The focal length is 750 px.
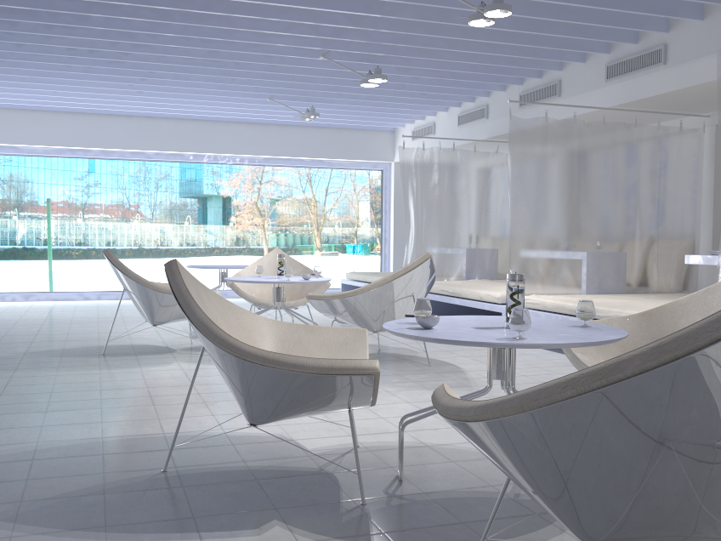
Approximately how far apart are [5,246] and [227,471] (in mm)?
9733

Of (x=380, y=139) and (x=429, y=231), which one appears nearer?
(x=429, y=231)

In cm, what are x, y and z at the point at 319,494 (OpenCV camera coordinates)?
(-13, 73, 246)

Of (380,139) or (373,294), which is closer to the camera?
(373,294)

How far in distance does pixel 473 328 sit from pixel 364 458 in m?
0.70

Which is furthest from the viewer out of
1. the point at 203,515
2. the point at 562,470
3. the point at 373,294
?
the point at 373,294

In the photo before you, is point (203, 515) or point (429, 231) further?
point (429, 231)

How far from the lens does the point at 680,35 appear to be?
5758 millimetres

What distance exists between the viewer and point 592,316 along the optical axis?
2.64 meters

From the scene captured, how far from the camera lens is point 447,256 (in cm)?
847

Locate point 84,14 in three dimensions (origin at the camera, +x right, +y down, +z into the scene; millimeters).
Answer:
(-2118, -1961, 5758)

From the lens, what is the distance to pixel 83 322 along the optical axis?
7.35 meters

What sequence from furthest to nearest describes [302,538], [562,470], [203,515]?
[203,515] > [302,538] > [562,470]

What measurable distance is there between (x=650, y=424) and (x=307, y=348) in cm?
181

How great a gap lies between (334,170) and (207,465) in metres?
10.3

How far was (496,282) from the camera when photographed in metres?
7.93

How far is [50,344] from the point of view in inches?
230

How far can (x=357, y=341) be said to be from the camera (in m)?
3.04

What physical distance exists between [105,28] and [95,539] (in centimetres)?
475

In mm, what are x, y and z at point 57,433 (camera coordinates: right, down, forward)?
(-1286, 691, 3177)

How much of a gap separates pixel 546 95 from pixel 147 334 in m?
4.40

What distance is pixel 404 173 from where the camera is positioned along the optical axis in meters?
8.26

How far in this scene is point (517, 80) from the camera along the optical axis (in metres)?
7.82
